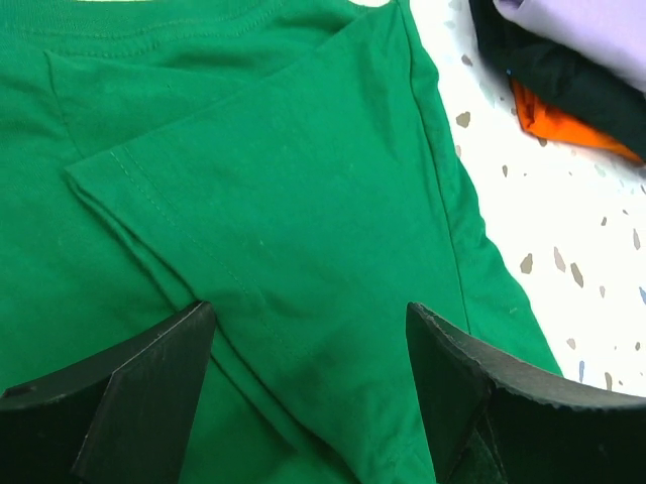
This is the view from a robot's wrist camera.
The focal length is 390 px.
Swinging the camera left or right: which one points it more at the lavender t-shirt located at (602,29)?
right

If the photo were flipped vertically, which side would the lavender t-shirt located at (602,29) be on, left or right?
right

